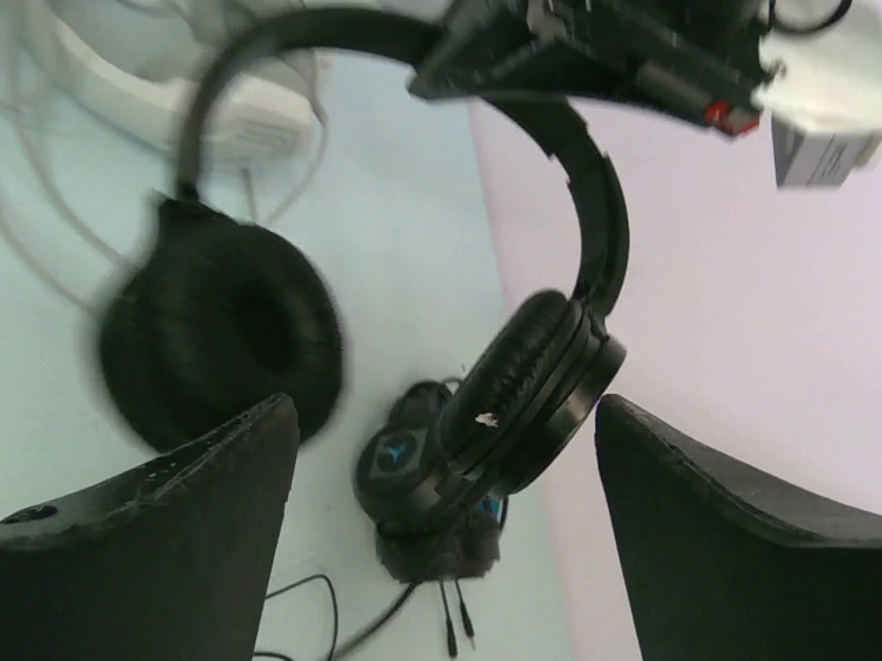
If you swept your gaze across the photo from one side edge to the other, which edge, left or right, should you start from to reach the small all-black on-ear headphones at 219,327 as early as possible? Left
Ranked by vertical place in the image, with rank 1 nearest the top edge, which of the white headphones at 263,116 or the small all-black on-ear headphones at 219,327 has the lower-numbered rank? The white headphones
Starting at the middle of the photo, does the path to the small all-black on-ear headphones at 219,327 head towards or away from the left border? Towards
